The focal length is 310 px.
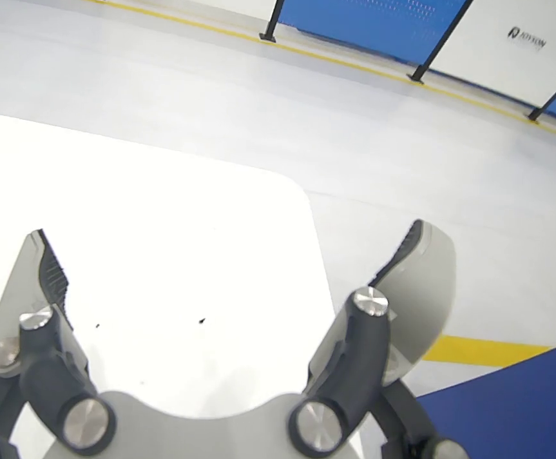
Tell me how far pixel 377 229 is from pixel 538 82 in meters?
2.81

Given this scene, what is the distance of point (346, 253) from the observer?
1352 mm

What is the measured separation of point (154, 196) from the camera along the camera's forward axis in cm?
34.8

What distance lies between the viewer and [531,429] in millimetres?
639

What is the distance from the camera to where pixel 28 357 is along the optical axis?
0.07 meters

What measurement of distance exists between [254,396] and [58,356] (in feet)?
0.72

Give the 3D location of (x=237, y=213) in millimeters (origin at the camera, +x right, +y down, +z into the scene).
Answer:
(-50, -18, 381)

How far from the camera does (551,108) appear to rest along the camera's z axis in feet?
10.69

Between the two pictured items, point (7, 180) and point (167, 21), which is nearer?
point (7, 180)

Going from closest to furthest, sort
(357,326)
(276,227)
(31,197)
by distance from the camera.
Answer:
(357,326) → (31,197) → (276,227)

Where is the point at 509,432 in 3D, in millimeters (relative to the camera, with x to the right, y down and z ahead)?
(464, 407, 679)

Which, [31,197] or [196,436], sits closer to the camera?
[196,436]

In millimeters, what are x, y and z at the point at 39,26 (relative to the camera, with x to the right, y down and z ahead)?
(-1476, -1281, 1611)

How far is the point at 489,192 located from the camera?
208.0 centimetres

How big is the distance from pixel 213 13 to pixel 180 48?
658 mm

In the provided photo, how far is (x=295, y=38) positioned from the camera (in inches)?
105.31

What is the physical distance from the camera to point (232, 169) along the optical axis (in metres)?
0.43

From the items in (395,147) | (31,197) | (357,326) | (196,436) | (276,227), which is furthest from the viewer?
(395,147)

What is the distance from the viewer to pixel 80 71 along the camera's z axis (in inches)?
57.73

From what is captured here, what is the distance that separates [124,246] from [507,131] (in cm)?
346.4

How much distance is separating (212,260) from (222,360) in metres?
0.10

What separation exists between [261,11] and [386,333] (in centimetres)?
287.0
